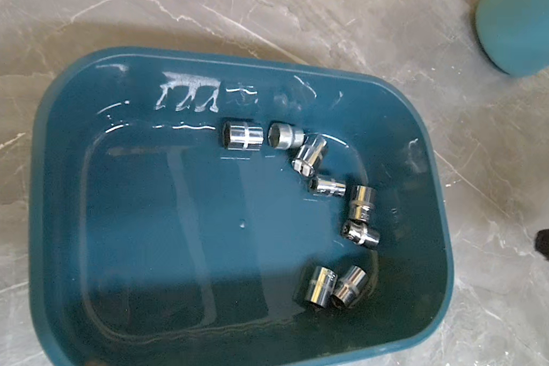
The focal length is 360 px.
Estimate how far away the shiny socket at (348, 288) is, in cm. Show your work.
True size ≈ 3.1 cm
Edges: (338, 305), (362, 269)
Apparent size = √((362 - 338)² + (305 - 269)²) = 43 px
Distance from the camera = focal length × true size / apparent size = 360 × 3.1 / 43 = 26.0 cm
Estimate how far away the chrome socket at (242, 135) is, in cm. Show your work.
True size ≈ 3.0 cm
Edges: (221, 135), (263, 135)
Apparent size = 263 - 221 = 42 px
Distance from the camera = focal length × true size / apparent size = 360 × 3.0 / 42 = 25.7 cm
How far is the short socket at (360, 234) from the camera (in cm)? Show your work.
True size ≈ 3.1 cm
Edges: (342, 225), (378, 243)
Apparent size = √((378 - 342)² + (243 - 225)²) = 40 px
Distance from the camera = focal length × true size / apparent size = 360 × 3.1 / 40 = 27.9 cm
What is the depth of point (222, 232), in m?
0.250
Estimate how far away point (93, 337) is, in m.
0.206
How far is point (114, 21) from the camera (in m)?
0.257
